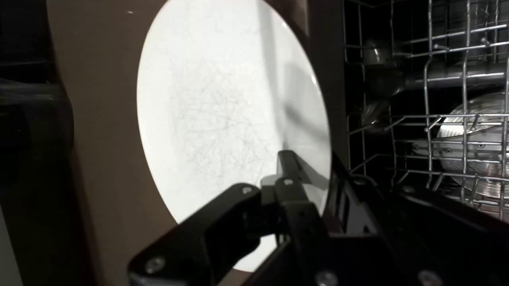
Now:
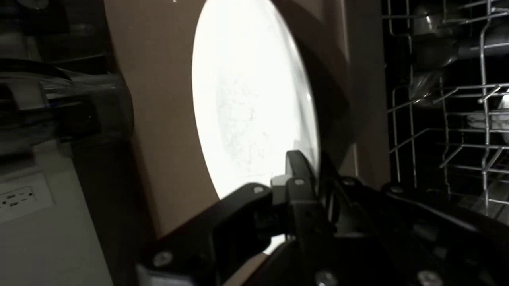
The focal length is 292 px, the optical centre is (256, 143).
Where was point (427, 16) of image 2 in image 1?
[375, 49]
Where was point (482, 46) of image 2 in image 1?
[426, 79]
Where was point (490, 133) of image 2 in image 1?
[432, 160]
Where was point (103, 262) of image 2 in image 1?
out of view
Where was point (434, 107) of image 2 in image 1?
[382, 133]
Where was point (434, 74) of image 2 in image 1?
[381, 103]
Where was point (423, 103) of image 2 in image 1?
[372, 130]
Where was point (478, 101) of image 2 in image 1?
[425, 129]
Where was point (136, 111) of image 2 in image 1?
[78, 126]
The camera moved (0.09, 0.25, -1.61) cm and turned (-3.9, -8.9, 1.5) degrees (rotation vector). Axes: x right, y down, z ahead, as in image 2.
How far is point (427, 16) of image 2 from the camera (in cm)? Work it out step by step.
Same point in image 1: (375, 49)
Lens distortion: small
Corrected for the turn = (375, 49) rotated by (3.9, 8.9, -1.5) degrees = (433, 14)
Parallax in x = 433 - 427 = 6 px, too small to triangulate
Depth: about 39.2 cm
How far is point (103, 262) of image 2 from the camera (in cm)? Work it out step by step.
Same point in image 1: out of view, so can't triangulate
Depth: about 69.7 cm
